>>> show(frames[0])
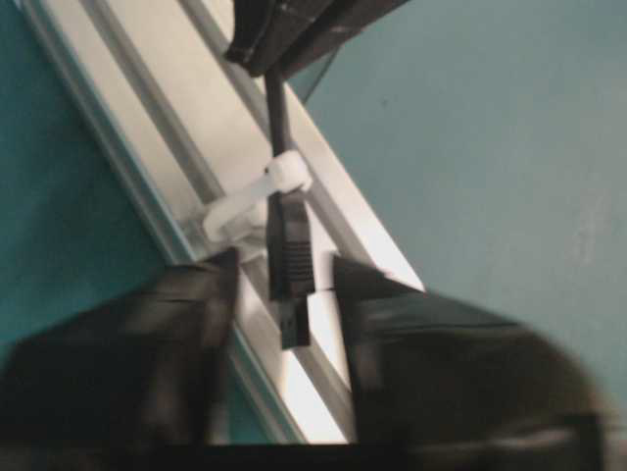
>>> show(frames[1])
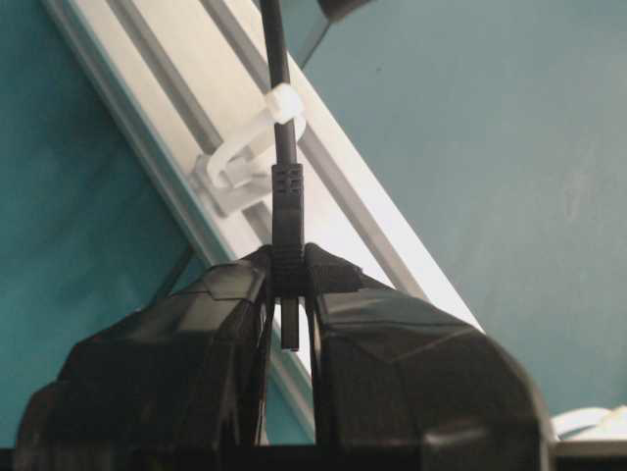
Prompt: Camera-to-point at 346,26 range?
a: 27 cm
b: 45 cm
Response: a

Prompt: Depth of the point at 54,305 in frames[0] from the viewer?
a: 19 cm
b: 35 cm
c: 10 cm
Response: a

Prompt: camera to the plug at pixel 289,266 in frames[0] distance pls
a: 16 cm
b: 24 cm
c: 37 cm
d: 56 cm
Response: a

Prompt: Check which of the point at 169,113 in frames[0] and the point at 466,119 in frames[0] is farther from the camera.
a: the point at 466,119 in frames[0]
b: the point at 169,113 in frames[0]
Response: a

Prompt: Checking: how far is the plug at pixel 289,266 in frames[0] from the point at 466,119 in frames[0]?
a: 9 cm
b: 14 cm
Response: b

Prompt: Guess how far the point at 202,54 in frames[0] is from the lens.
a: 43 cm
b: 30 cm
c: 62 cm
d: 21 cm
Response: d

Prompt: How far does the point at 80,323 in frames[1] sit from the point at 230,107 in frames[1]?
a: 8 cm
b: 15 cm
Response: a

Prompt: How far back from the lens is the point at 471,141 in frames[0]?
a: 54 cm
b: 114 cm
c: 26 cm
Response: c

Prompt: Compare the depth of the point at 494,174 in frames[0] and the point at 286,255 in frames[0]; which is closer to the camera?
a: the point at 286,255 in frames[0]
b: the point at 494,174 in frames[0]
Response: a

